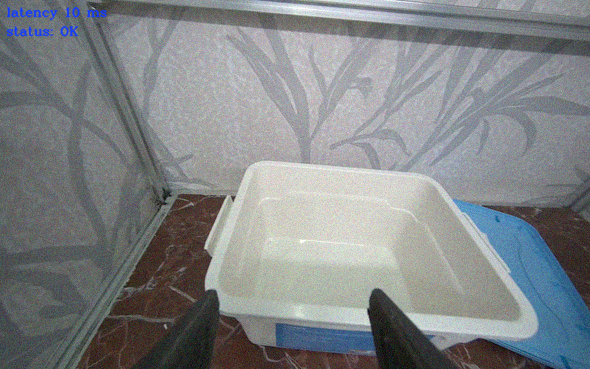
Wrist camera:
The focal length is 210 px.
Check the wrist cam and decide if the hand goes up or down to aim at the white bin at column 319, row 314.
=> down
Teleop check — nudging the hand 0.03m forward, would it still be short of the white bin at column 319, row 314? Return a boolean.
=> true
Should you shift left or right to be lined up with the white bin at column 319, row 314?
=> right
